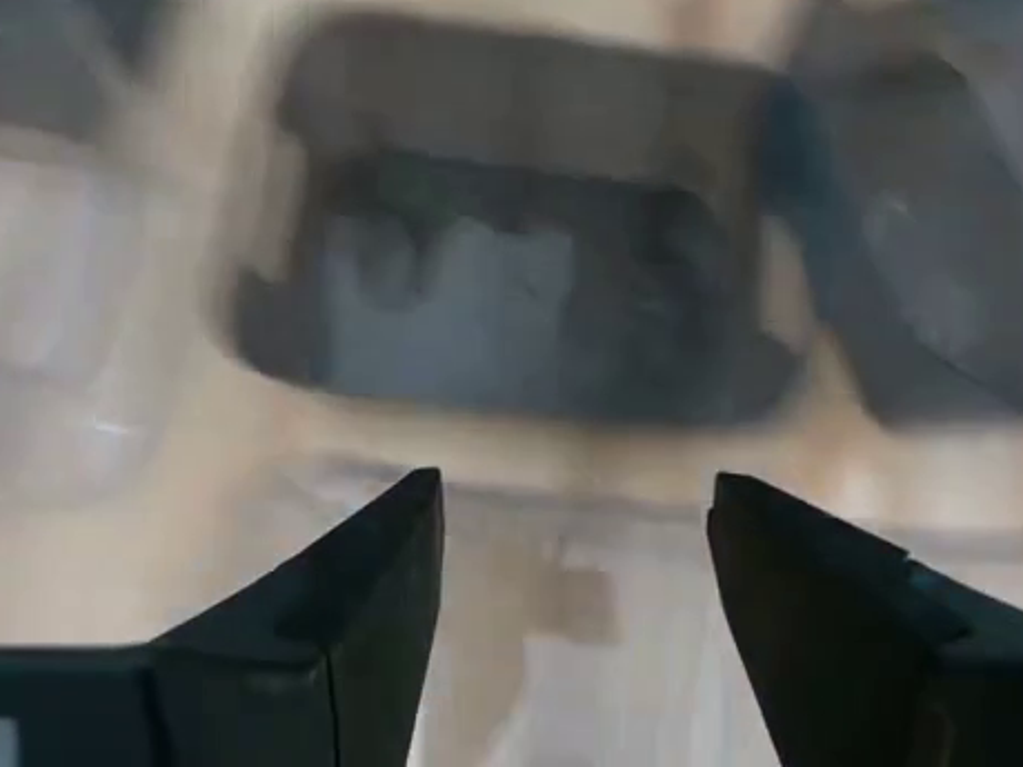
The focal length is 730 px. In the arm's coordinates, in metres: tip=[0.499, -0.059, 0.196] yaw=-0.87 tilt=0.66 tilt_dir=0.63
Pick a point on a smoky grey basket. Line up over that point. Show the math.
Smoky grey basket: at (512, 232)
Spot straight below the gripper: (516, 554)
Gap right in the image ≈ -0.002 m
Gap up in the image ≈ 0.143 m
Image right, in the arm's axes = (cos(yaw), sin(yaw)) = (cos(-0.87), sin(-0.87)) = (0.645, -0.764)
Image up, in the arm's axes = (-sin(yaw), cos(yaw)) = (0.764, 0.645)
Move = gap right × image right + gap up × image up = -0.002 × (0.645, -0.764) + 0.143 × (0.764, 0.645) = (0.108, 0.094) m
Target = tip + move = (0.499, -0.059) + (0.108, 0.094) = (0.607, 0.035) m
Length of the move = √(0.108² + 0.094²) = 0.143 m
Already lined up (within 0.02 m)? 0.143 ≥ 0.02, so no
